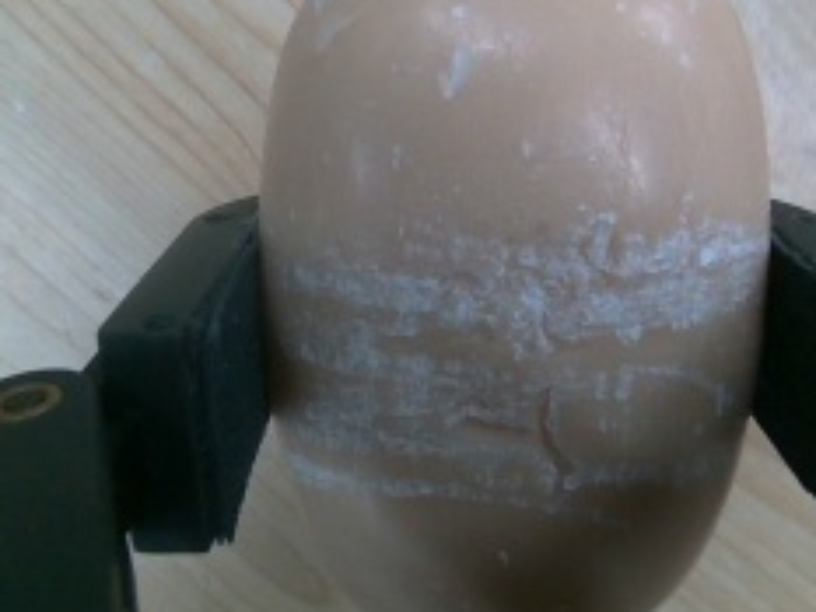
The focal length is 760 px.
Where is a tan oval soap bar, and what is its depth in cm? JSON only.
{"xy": [516, 166], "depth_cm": 6.7}
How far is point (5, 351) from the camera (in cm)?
14.2
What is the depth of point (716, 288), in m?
0.075
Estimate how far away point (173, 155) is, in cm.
13.5
